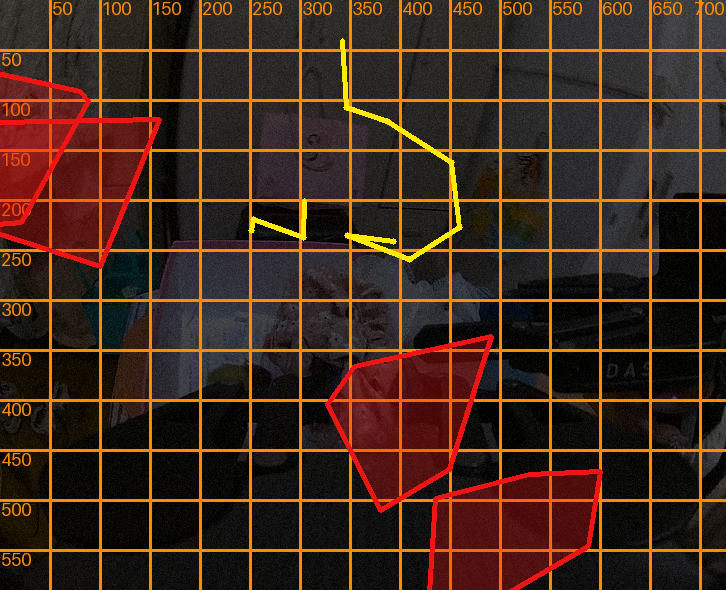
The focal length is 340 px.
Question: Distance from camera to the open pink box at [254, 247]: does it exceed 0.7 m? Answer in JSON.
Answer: {"estimate": false}

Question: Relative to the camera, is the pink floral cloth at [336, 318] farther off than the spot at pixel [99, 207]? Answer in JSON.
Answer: {"estimate": false}

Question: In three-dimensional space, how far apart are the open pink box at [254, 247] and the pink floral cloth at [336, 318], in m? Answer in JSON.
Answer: {"estimate_m": 0.23}

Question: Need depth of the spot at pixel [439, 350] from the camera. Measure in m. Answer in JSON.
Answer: {"estimate_m": 0.14}

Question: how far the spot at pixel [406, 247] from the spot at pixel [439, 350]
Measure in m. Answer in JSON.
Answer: {"estimate_m": 1.27}

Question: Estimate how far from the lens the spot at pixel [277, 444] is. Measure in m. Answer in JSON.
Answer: {"estimate_m": 0.06}

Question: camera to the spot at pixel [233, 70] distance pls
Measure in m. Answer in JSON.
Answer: {"estimate_m": 0.76}

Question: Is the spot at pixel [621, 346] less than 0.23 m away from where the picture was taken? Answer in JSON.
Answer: {"estimate": true}

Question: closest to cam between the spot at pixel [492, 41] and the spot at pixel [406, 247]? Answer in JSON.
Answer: {"estimate": "spot at pixel [492, 41]"}

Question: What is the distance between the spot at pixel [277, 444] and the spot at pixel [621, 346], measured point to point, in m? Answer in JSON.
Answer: {"estimate_m": 0.12}

